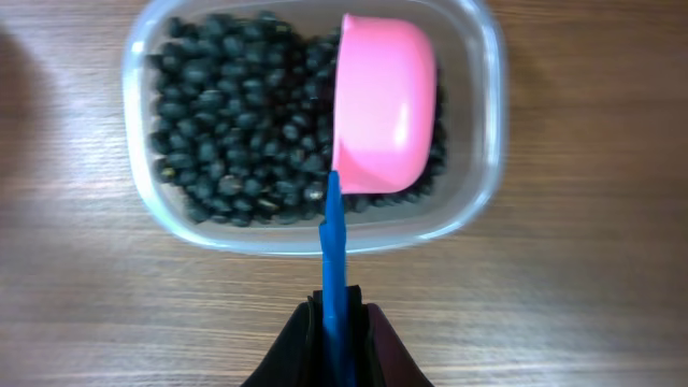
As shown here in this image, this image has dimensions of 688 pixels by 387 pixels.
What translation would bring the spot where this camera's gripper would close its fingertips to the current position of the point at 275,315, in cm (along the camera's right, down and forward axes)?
(-4.2, 4.6, 13.4)

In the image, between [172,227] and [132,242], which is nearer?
[172,227]

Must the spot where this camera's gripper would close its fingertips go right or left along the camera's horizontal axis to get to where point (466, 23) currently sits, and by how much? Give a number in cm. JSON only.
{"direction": "right", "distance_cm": 5.5}

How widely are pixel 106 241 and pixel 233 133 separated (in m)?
0.139

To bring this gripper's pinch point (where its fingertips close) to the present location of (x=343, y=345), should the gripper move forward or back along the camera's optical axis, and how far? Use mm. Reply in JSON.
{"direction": "back", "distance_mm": 19}

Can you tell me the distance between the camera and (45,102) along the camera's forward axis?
0.217 meters

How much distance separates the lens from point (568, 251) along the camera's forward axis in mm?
226

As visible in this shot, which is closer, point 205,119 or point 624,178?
point 205,119

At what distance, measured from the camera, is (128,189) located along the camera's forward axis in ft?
0.727

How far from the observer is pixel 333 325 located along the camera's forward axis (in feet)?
0.252

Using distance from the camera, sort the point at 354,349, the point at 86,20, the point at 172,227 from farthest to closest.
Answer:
1. the point at 86,20
2. the point at 172,227
3. the point at 354,349

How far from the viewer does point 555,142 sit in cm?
22.0

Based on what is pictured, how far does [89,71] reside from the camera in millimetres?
216

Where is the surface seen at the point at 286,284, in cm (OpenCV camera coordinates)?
(-3.5, 5.9, 22.7)

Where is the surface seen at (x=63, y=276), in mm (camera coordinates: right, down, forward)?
(-181, 55, 226)

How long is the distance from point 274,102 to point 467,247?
0.495 feet

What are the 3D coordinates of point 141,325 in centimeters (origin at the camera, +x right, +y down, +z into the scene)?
(-13.2, 8.8, 22.9)

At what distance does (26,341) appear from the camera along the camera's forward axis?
0.753 feet

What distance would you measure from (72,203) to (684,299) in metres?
0.404

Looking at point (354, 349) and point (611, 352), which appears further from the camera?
point (611, 352)

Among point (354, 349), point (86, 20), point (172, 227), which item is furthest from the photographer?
point (86, 20)

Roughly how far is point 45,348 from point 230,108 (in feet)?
0.719

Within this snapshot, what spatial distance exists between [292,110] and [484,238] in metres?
0.147

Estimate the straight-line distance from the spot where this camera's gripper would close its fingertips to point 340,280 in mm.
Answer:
19

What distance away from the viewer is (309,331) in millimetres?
75

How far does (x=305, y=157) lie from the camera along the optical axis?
16.6 cm

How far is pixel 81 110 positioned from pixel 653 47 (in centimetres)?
36.0
